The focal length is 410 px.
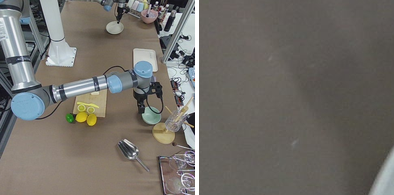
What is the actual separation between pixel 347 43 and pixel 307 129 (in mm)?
43

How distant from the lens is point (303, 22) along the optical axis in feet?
0.600

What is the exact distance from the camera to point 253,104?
0.608 ft

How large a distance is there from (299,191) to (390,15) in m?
0.091

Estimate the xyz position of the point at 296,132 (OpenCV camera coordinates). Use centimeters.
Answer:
(0.0, 1.6, 18.7)

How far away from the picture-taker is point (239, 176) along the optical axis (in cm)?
18.8

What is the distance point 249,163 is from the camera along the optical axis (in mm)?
187

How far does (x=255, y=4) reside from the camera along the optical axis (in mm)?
181

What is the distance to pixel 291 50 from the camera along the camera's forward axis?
0.603 feet

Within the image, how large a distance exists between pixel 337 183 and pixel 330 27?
7.1cm

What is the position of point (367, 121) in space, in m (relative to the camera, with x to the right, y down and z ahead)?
(0.033, 0.011, 0.188)

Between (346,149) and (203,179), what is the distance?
6.6 centimetres

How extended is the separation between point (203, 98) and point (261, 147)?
1.31 inches

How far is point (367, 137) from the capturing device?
18.9cm

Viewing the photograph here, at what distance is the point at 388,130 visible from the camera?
0.189m

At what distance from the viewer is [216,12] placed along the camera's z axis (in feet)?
0.594

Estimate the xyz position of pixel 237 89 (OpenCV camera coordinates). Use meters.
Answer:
(-0.026, -0.004, 0.184)
